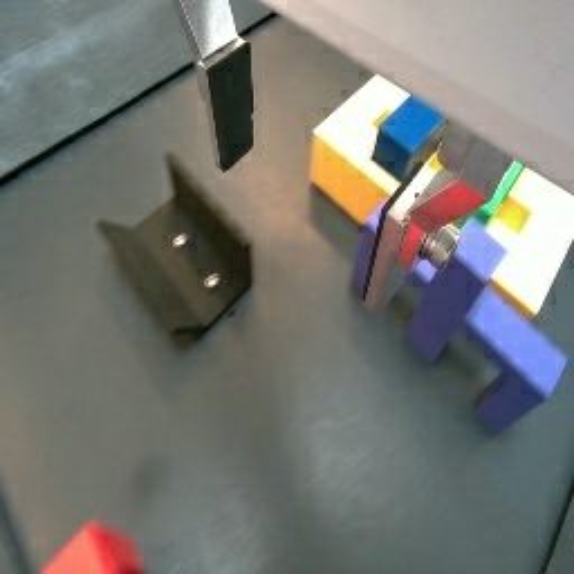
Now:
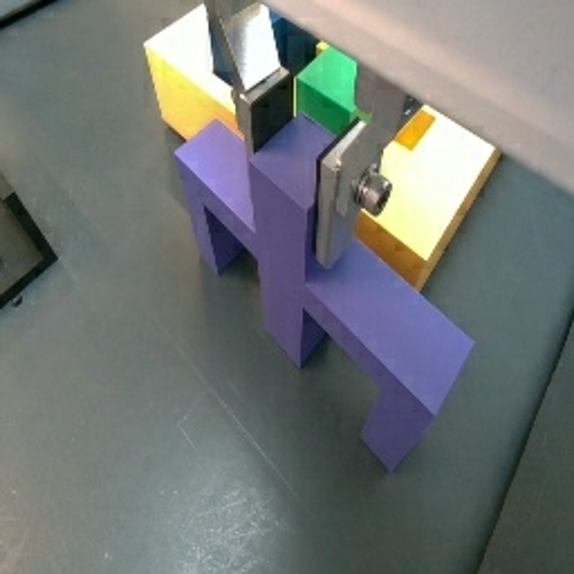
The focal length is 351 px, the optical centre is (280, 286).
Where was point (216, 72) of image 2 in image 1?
[375, 159]
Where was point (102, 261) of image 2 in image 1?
[285, 287]
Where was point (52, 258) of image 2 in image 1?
[251, 283]
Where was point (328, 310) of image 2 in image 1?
[485, 340]
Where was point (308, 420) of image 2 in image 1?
[447, 408]
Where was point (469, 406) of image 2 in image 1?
[552, 407]
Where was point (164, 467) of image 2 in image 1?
[358, 432]
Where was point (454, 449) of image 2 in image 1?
[544, 433]
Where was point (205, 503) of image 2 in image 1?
[388, 456]
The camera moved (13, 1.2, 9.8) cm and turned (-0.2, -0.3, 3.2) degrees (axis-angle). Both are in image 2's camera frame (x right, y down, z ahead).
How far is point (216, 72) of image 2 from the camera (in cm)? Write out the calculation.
In image 1: (375, 159)
Lens distortion: small, but non-square pixels can throw off triangulation
Depth by eye ≈ 23.6 cm
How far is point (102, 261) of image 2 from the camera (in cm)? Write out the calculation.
In image 1: (285, 287)
Lens distortion: small
With the camera's turn undone = (285, 287) rotated by (0.2, 0.3, -3.2) degrees = (287, 285)
Disparity in x = 287 - 102 = 185 px
Pixels from centre = 287 - 280 = 7 px
Depth = (focal length · move right - pixels from centre · move ahead) / disparity = (351 · 13 - 7 · 9.8) / 185 = (4563 - 68.6) / 185 = 4494.4 / 185 = 24.3 cm
